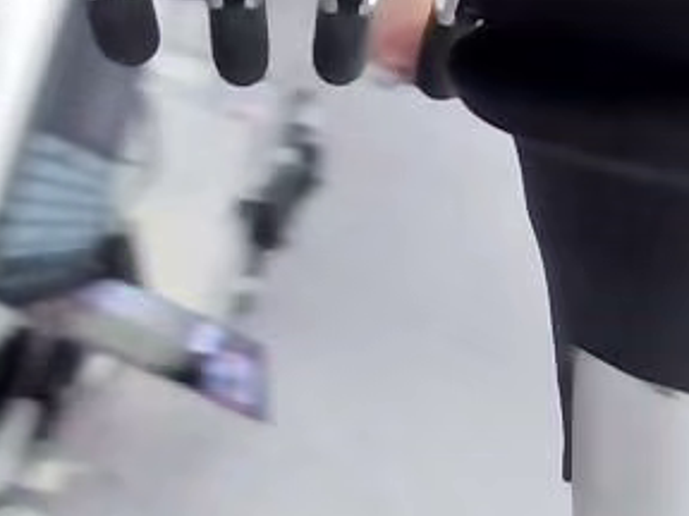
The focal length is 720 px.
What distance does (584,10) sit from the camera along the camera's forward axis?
0.067m

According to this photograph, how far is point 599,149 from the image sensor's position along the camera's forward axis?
70mm

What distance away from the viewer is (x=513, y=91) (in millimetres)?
74

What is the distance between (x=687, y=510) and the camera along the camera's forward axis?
3.61 inches

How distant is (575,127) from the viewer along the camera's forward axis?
0.231 feet

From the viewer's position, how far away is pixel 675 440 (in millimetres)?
89

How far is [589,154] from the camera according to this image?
0.234 feet

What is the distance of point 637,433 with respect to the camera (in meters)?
0.092

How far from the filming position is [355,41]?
0.597ft
